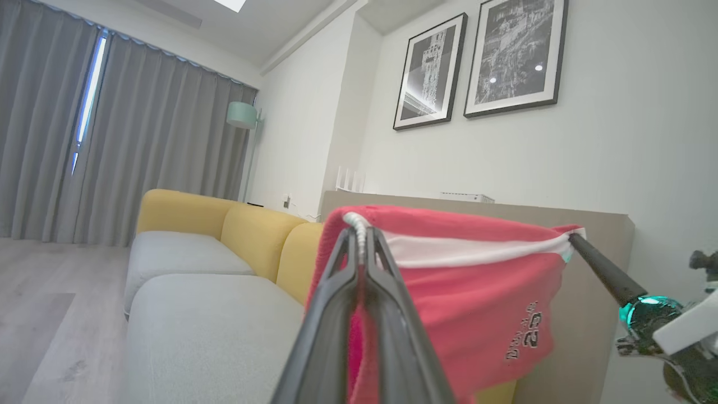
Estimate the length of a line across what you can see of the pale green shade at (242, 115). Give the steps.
Physical size ≈ 27.8 cm
Endpoints: (228, 113), (256, 117)
Size in the image = √((256 − 228)² + (117 − 113)²) = 28 px
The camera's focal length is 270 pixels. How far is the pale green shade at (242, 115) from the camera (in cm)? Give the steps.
Depth = focal length × physical size / size in the image = 270 × 27.8 / 28 = 268.1 cm
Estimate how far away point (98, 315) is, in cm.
133.3
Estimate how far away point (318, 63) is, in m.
2.233
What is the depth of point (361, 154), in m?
2.037
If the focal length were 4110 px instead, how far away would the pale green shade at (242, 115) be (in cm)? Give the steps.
Depth = focal length × physical size / size in the image = 4110 × 27.8 / 28 = 4080.6 cm
